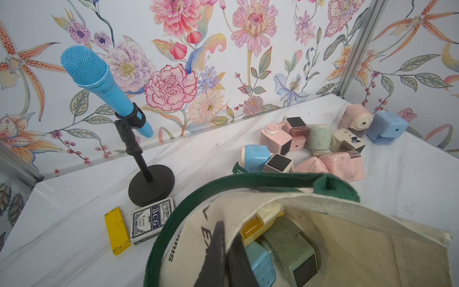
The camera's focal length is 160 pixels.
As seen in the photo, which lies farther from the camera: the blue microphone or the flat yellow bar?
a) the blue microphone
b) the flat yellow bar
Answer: b
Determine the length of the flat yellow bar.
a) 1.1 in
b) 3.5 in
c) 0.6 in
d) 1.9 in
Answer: b
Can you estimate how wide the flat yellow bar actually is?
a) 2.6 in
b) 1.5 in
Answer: b
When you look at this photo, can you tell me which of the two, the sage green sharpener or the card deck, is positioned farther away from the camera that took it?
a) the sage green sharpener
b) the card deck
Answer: b
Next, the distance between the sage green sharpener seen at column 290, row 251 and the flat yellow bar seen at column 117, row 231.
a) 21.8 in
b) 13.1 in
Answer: b
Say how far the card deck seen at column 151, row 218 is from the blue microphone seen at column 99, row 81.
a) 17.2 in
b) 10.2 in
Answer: b
